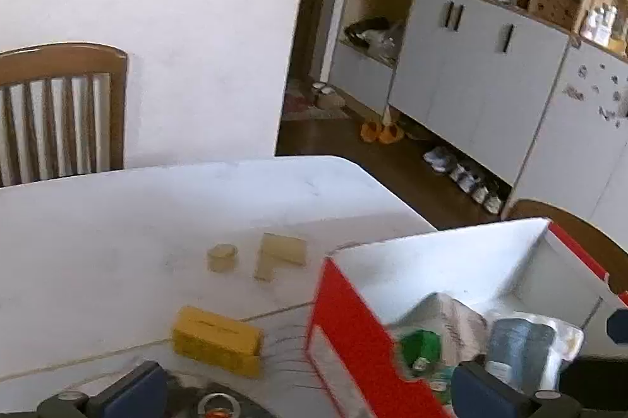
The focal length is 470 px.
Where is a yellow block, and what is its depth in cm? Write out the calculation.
Pixel: (204, 336)
Opposite edges: (173, 325), (259, 354)
Size in the image = √((259 - 173)² + (354 - 325)²) = 91 px
Real size ≈ 7.3 cm
Distance from the camera = focal length × real size / size in the image = 470 × 7.3 / 91 = 37.7 cm
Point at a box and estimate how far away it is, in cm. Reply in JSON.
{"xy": [527, 264], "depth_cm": 50.0}
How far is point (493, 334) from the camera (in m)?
0.374
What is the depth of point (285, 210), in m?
0.582
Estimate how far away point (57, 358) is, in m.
0.352
